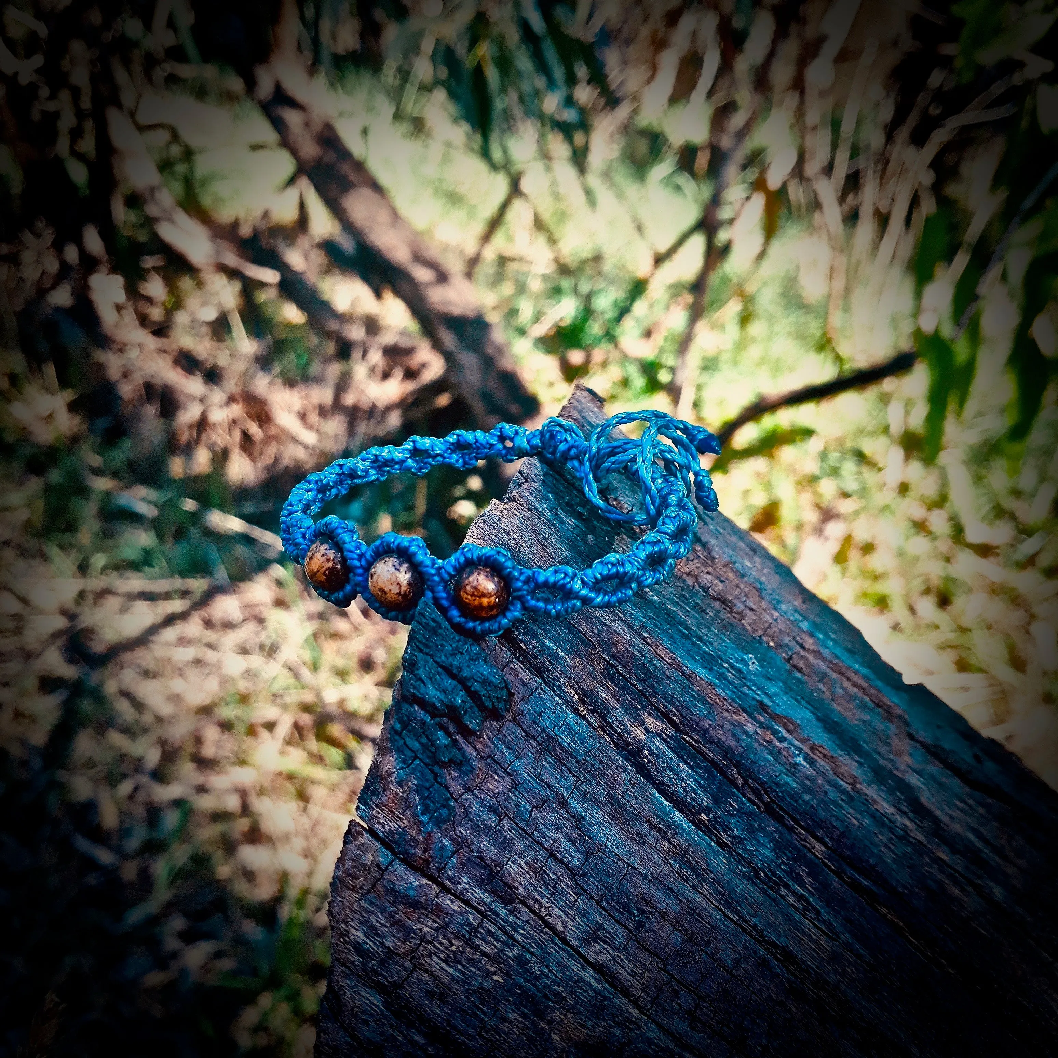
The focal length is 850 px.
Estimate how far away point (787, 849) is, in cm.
25.7
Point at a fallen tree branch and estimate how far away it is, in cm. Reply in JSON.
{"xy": [399, 255], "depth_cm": 44.3}
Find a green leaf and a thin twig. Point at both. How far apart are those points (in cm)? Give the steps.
Green leaf: pixel (936, 387), depth ≈ 44.2 cm
Thin twig: pixel (816, 392), depth ≈ 46.4 cm
Difference in the image plane ≈ 5.5 cm
Depth difference = 46.4 - 44.2 = 2.2 cm
Total distance = sqrt(difference in the image plane^2 + depth difference^2) = sqrt(5.5^2 + 2.2^2) = 5.9 cm
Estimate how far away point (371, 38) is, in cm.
42.3
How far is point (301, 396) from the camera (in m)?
0.445
